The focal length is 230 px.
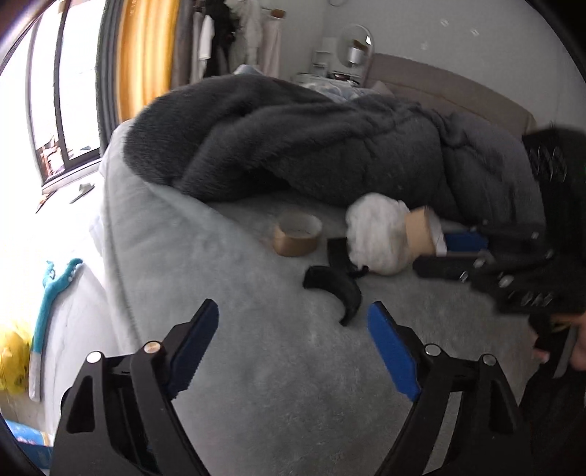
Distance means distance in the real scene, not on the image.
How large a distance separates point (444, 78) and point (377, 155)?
6.247 ft

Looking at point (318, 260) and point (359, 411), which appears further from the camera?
point (318, 260)

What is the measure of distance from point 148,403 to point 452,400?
0.177m

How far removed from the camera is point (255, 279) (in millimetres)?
173

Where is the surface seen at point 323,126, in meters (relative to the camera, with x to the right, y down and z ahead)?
(0.035, -0.127, 0.223)

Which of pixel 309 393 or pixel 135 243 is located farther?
pixel 135 243

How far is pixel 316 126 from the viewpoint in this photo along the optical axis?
8.66 inches

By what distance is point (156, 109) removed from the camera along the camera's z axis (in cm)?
19.5

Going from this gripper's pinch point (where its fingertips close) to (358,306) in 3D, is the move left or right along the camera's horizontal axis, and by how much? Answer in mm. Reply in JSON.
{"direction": "right", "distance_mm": 48}

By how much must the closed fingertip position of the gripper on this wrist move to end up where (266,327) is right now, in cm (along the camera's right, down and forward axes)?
(-1.6, 2.1, 1.1)

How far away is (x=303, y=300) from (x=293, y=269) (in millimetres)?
33

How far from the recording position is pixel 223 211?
250 mm

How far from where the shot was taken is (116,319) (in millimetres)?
139

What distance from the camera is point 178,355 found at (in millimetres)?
66

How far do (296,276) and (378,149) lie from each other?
19.5cm

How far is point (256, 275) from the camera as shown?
0.576 feet

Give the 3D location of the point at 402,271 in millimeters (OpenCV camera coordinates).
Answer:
(110, 29, 203)

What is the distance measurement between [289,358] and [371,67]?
2305mm

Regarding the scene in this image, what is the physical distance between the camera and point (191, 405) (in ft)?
0.320

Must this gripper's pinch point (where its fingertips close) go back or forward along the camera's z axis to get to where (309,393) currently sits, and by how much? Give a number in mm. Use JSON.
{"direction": "back", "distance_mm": 22}

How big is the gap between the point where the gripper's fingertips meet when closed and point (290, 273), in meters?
0.053

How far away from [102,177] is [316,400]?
60.3cm

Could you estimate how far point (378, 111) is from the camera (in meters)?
0.400

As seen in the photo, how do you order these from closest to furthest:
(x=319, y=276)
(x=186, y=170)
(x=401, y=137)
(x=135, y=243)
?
1. (x=319, y=276)
2. (x=135, y=243)
3. (x=186, y=170)
4. (x=401, y=137)

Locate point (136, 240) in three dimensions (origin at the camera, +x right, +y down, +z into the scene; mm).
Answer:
(-164, -3, 199)

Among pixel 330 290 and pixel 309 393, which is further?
pixel 330 290

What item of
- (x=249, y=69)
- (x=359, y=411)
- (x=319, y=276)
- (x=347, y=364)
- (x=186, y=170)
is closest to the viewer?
(x=359, y=411)
